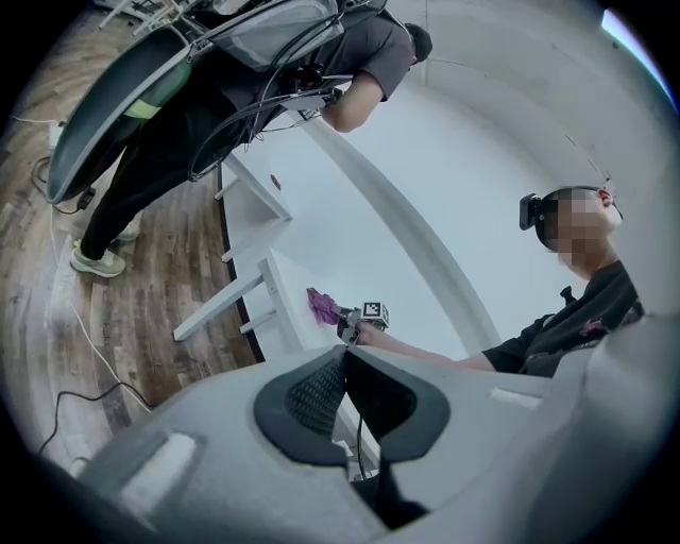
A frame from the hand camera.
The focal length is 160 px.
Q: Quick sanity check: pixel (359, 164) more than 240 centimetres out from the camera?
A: No.
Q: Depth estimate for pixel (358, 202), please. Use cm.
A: 115.6 centimetres.
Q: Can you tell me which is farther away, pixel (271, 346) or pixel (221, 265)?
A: Pixel (221, 265).
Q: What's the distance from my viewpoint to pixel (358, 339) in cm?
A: 45.2 centimetres.
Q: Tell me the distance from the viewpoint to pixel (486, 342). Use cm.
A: 74.7 centimetres.
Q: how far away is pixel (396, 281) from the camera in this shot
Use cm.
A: 96.3 centimetres.
